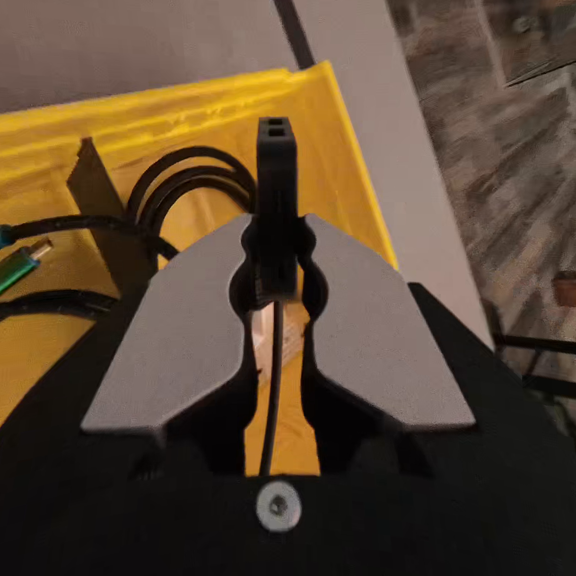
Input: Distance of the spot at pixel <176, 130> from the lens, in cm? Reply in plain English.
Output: The distance between the lens and the spot at pixel <176, 130> is 21.0 centimetres.
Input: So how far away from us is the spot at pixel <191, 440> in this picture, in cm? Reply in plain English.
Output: The estimated depth of the spot at pixel <191, 440> from the camera is 6.9 centimetres.
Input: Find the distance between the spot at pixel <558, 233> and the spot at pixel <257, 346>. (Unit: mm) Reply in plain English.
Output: In the real scene, the spot at pixel <558, 233> and the spot at pixel <257, 346> are separated by 3174 millimetres, point to point.
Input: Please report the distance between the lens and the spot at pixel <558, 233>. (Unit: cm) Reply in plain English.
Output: From the lens, the spot at pixel <558, 233> is about 272.9 centimetres away.
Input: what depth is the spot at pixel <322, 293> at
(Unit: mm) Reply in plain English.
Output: The distance between the lens and the spot at pixel <322, 293> is 95 millimetres.
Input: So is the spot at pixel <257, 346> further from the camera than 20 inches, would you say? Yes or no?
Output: No
